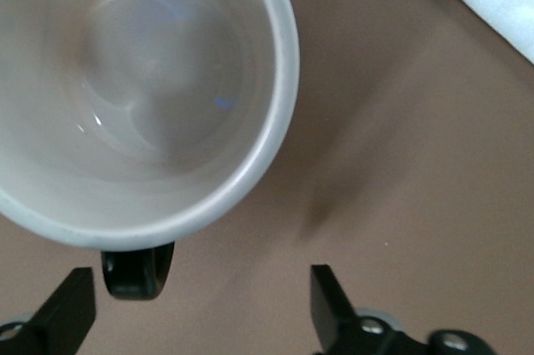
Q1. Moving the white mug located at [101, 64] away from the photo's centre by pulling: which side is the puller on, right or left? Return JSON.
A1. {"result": "left"}

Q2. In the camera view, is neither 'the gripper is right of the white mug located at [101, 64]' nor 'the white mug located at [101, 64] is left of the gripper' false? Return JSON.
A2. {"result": "yes"}

